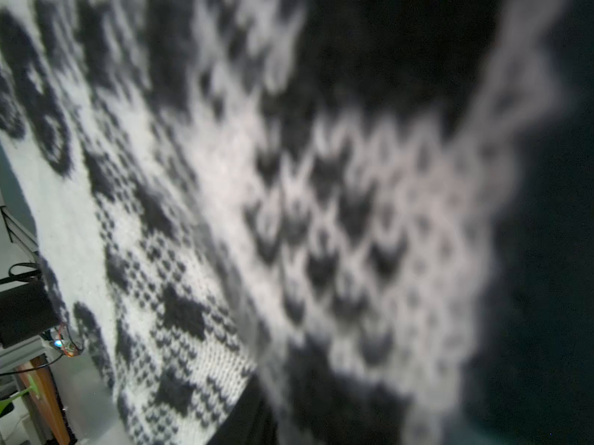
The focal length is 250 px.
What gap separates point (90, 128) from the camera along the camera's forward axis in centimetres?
9.8

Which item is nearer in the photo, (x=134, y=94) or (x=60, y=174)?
(x=134, y=94)

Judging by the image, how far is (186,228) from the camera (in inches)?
3.29

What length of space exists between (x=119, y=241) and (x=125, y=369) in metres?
0.081

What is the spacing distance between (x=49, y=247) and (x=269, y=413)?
19.6 cm

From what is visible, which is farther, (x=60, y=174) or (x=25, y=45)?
(x=60, y=174)

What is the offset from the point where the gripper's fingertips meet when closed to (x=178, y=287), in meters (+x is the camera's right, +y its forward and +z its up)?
(-0.051, 0.003, 0.027)

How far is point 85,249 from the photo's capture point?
0.144 metres

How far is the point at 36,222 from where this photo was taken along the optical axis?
0.605ft

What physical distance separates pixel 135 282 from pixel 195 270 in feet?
0.155

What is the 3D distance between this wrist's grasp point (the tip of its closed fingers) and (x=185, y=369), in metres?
0.058

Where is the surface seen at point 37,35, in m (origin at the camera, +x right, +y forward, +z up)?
(-0.094, 0.096, 0.064)

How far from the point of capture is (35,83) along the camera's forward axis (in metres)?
0.111

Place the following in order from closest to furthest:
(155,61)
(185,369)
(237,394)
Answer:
(155,61) → (237,394) → (185,369)

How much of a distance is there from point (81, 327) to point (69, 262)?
4.4 centimetres

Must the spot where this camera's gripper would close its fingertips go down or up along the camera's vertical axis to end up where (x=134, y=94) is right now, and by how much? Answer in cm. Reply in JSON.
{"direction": "up", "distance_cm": 8.2}

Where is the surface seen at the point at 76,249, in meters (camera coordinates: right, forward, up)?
(-0.127, 0.153, -0.014)

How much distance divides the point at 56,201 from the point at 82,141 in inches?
2.71

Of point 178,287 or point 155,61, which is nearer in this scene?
point 155,61

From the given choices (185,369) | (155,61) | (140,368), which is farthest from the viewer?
(140,368)

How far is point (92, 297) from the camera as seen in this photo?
0.512ft

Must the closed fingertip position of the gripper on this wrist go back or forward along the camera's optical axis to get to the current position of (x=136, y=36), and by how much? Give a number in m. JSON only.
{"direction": "back", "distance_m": 0.034}

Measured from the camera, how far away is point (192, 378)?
11.0cm

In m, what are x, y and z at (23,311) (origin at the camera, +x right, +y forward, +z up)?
(-0.323, 0.316, -0.098)

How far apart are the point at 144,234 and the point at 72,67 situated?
0.181 feet

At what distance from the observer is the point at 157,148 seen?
0.075 meters

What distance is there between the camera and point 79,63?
0.081 metres
